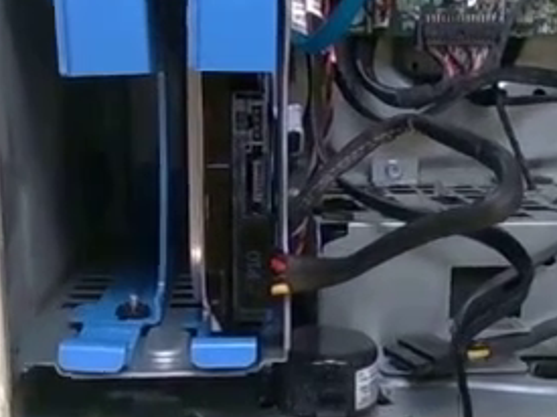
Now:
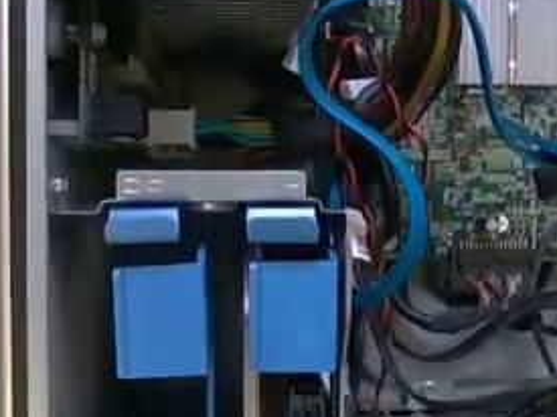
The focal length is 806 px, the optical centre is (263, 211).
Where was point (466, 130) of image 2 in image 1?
out of view
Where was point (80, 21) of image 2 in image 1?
out of view
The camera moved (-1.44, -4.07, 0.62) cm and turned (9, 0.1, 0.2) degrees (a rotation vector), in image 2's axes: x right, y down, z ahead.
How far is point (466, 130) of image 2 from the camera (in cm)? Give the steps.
Same point in image 1: out of view, so can't triangulate
Depth by eye ≈ 32.7 cm
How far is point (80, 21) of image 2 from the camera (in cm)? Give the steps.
Same point in image 1: out of view, so can't triangulate
Depth by eye ≈ 19.8 cm
